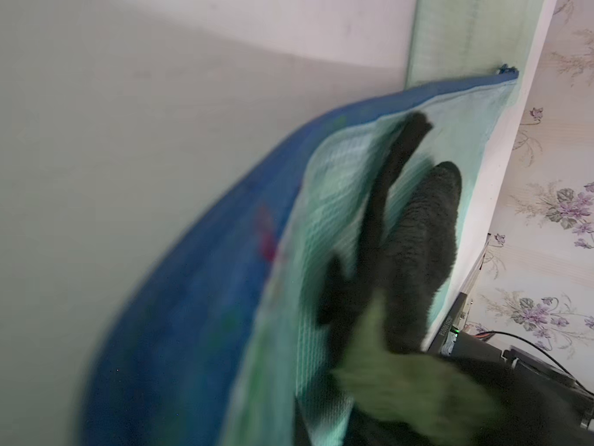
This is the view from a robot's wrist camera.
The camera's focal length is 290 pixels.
Prompt: From the camera, how far is pixel (436, 418)?
a: 0.097 m b: 0.191 m c: 0.049 m
Response: a

Prompt: Less than 1 m from the camera: is that where pixel (585, 267) is?
a: Yes b: No
Response: a

Prompt: Report the point-to-point distance between pixel (48, 242) and pixel (461, 10).
a: 0.100 m b: 0.058 m c: 0.173 m
Response: c

Prompt: Which of pixel (461, 10) and pixel (351, 4) is at the greater distance from the camera?
a: pixel (351, 4) b: pixel (461, 10)
Response: b

